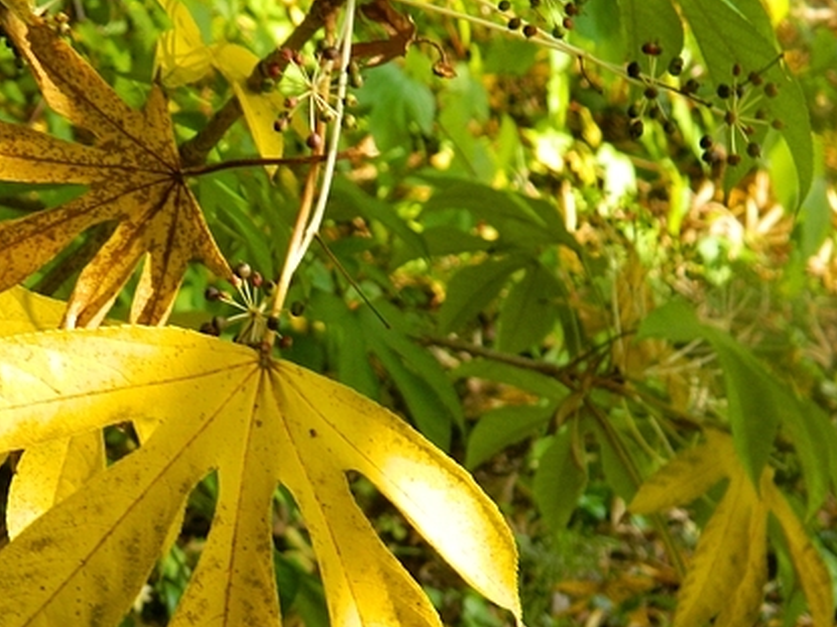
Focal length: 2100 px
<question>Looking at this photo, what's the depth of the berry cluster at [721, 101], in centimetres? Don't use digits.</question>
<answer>seventy-eight centimetres</answer>
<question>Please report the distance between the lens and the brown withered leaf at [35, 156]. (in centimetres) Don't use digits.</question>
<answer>sixty-six centimetres</answer>
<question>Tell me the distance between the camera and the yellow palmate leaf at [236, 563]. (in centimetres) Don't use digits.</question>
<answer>sixty-three centimetres</answer>
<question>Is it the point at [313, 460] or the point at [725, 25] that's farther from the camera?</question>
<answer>the point at [725, 25]</answer>
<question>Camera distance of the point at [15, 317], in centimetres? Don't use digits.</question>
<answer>seventy-four centimetres</answer>
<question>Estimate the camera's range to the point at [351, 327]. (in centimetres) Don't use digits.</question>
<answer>one hundred two centimetres</answer>
